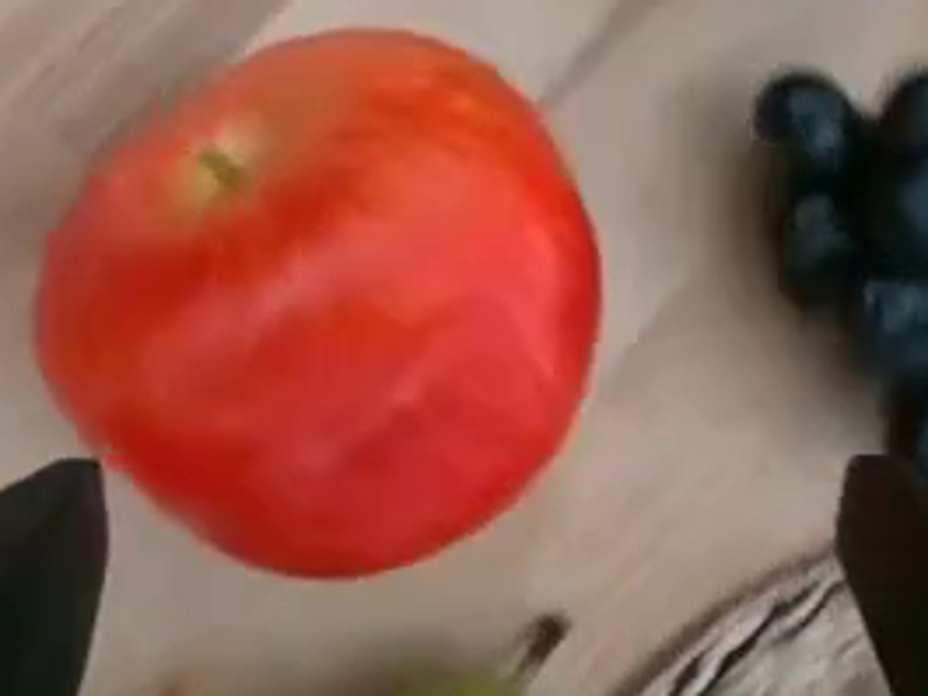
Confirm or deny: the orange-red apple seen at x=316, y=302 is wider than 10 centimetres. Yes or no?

No

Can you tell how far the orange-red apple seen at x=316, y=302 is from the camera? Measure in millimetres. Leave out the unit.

124

